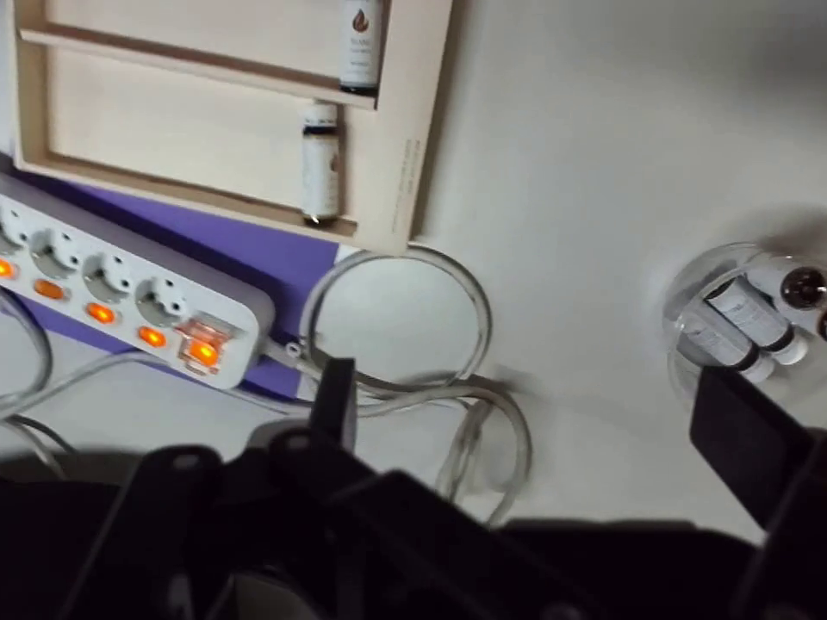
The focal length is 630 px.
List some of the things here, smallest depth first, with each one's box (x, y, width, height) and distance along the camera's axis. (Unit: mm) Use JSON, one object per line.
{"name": "small white bottle", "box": [339, 0, 45, 96], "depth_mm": 391}
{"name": "small white bottle", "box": [706, 278, 102, 88], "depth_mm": 413}
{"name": "small white bottle", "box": [301, 103, 40, 124], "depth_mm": 419}
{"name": "small white bottle", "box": [683, 303, 91, 80], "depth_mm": 423}
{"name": "wooden tray", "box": [12, 0, 441, 254], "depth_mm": 444}
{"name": "purple sheet", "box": [18, 173, 320, 225], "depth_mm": 476}

